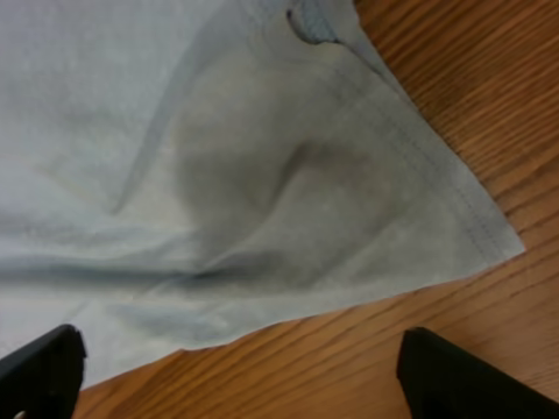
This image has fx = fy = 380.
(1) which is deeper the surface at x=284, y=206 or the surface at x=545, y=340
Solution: the surface at x=545, y=340
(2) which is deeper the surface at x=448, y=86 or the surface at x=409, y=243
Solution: the surface at x=409, y=243
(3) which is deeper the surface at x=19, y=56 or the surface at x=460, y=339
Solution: the surface at x=460, y=339
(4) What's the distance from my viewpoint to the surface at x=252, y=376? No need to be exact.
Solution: around 24 centimetres
